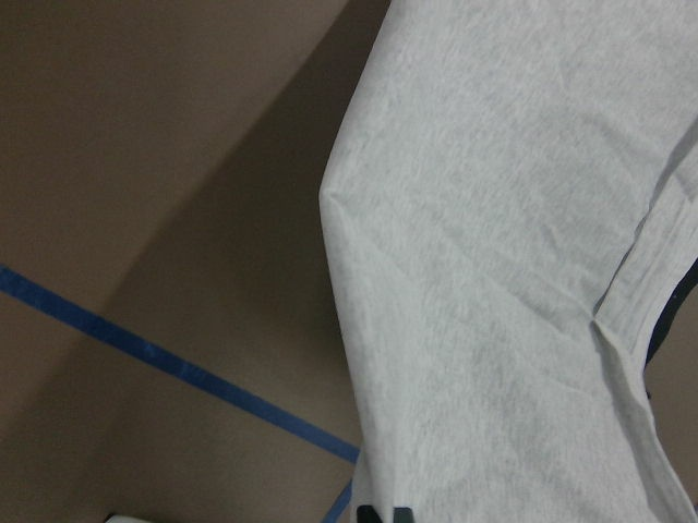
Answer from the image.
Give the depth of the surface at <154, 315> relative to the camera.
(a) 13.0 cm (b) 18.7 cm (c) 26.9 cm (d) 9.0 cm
(c) 26.9 cm

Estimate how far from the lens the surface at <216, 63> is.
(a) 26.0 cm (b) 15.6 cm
(a) 26.0 cm

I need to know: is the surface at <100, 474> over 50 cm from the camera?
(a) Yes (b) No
(b) No

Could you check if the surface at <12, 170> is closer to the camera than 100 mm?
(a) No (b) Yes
(a) No

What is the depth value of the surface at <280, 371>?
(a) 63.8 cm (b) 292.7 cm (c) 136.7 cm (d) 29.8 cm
(d) 29.8 cm

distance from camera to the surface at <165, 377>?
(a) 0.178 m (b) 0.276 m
(b) 0.276 m

